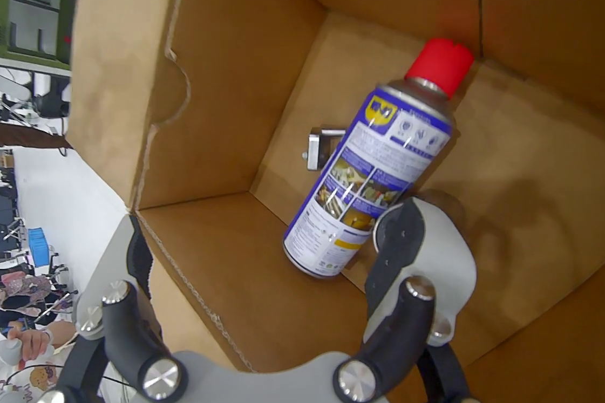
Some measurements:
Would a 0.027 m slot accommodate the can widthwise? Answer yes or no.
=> no
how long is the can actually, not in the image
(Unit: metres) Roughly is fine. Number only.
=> 0.20
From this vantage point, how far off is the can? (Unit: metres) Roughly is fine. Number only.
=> 0.18
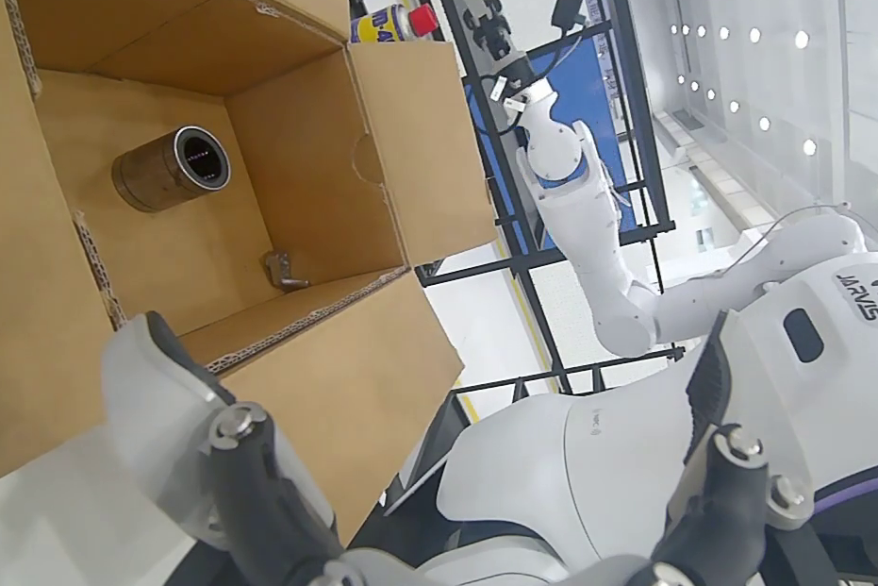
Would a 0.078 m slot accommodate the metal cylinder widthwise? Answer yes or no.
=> yes
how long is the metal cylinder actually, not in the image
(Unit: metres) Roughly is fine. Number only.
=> 0.09
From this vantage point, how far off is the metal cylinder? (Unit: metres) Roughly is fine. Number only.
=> 0.32
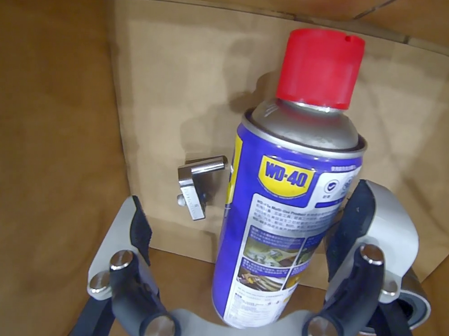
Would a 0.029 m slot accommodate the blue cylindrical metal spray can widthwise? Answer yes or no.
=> no
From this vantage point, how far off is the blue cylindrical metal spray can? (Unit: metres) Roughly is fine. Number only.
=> 0.10
